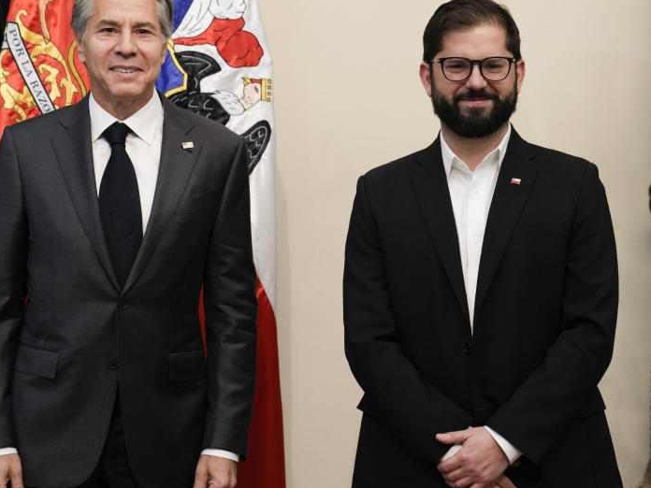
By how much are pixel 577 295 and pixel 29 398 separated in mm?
1163

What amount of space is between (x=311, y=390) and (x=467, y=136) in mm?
1486

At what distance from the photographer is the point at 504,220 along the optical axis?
6.05 ft

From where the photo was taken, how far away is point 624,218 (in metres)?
3.08

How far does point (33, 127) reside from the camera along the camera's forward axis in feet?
6.13

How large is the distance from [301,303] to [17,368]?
4.64 ft

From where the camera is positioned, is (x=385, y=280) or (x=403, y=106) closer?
(x=385, y=280)

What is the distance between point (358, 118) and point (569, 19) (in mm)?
798

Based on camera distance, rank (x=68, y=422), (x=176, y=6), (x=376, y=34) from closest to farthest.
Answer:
(x=68, y=422), (x=176, y=6), (x=376, y=34)

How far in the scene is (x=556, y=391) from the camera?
1771 mm

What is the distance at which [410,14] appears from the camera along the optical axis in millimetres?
3056

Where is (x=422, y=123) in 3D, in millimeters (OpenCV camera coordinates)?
(340, -423, 3077)

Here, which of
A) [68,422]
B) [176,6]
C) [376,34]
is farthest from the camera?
[376,34]

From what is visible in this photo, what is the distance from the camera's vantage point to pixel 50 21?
248 centimetres

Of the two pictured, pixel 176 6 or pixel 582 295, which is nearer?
pixel 582 295

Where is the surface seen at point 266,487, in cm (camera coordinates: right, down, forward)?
(-18, 73, 261)

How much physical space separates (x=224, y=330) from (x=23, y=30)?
1.17m

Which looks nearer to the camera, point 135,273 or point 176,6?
point 135,273

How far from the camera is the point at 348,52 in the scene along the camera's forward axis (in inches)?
121

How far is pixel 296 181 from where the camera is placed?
3083 mm

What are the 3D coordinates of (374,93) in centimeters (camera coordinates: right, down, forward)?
(17, -53, 307)

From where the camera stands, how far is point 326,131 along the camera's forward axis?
3.08 metres

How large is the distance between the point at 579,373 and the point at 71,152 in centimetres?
115
